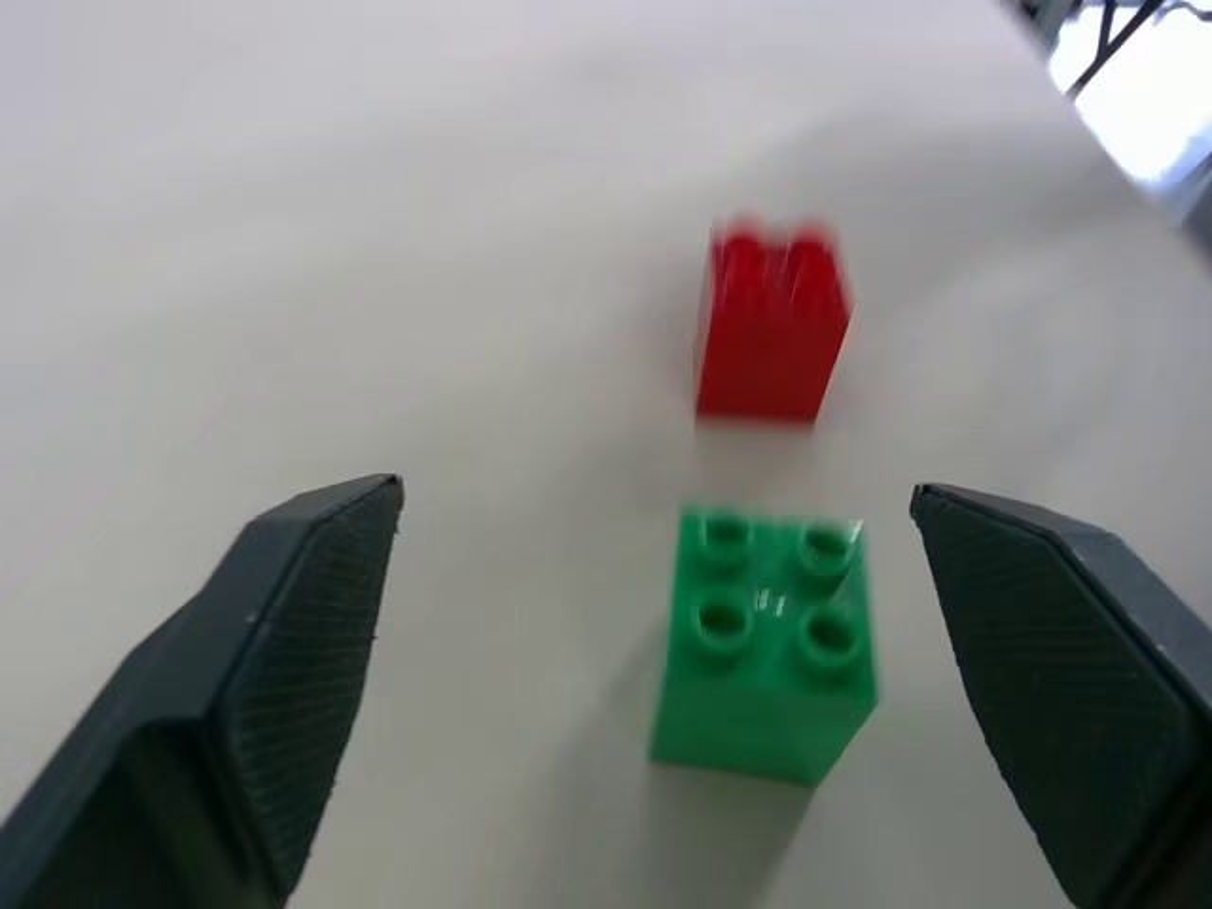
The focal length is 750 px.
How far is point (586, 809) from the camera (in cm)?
12.8
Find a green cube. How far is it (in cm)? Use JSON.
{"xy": [769, 644], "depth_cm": 11.2}
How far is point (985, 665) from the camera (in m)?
0.083
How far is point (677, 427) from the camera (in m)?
0.193
